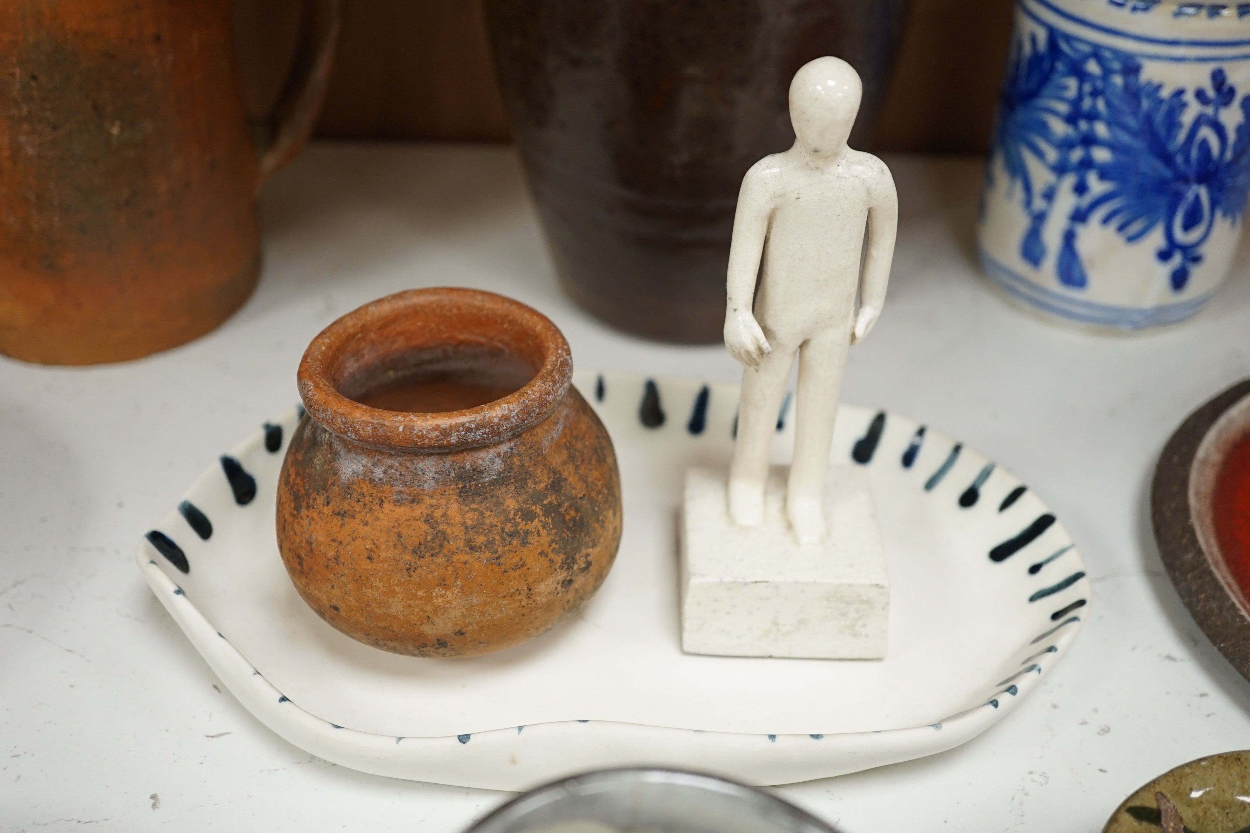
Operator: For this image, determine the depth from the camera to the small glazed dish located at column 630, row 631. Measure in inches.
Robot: 23.5 inches or so.
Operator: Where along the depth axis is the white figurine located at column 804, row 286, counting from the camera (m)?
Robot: Close to 0.553 metres.
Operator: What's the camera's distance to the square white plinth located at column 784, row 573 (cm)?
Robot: The camera is 57.9 centimetres from the square white plinth located at column 784, row 573.
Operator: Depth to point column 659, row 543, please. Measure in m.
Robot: Looks like 0.633 metres.
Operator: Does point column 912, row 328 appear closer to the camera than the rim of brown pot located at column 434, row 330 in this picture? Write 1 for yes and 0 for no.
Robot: 0
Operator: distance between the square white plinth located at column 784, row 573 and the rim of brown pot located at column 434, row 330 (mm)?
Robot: Roughly 131 millimetres.
